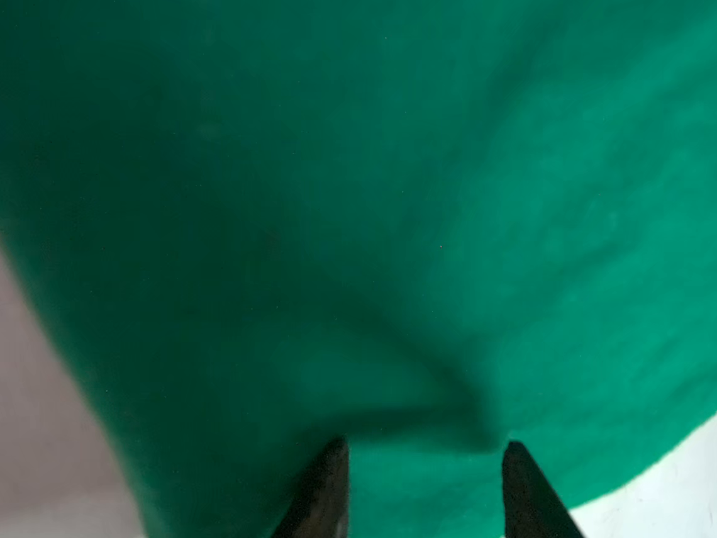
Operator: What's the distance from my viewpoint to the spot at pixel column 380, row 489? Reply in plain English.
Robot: Seen from the camera, the spot at pixel column 380, row 489 lies at a depth of 111mm.
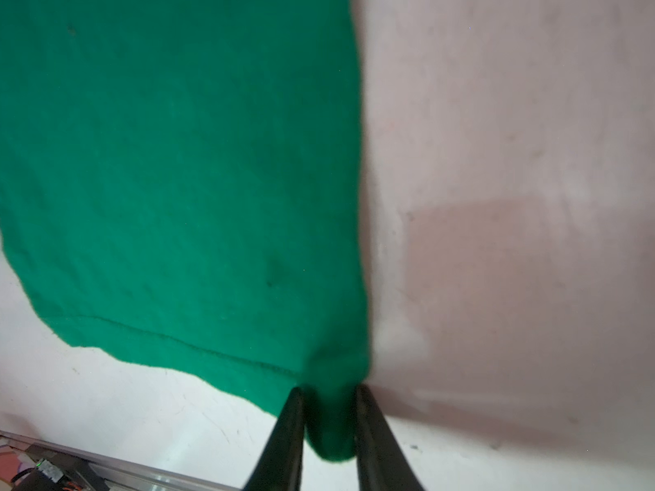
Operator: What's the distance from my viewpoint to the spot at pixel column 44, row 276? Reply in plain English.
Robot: Seen from the camera, the spot at pixel column 44, row 276 lies at a depth of 124mm.
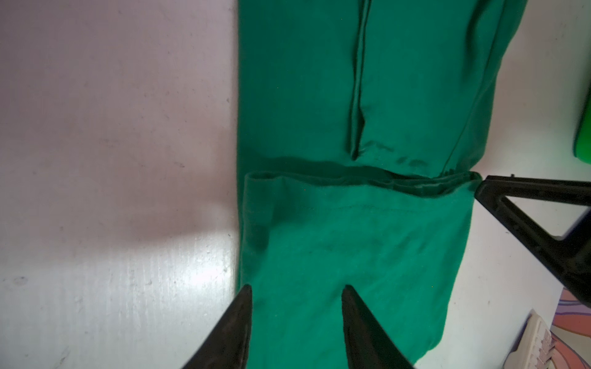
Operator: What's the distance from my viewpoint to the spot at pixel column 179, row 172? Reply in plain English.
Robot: Seen from the camera, the spot at pixel column 179, row 172 lies at a depth of 108mm.
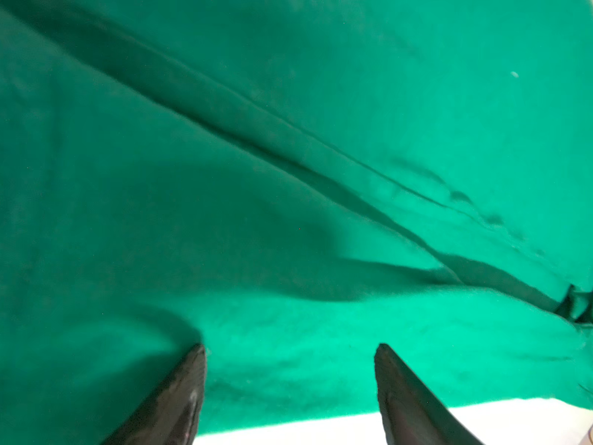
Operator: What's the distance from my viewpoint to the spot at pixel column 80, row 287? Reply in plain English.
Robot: Seen from the camera, the spot at pixel column 80, row 287 lies at a depth of 75mm.
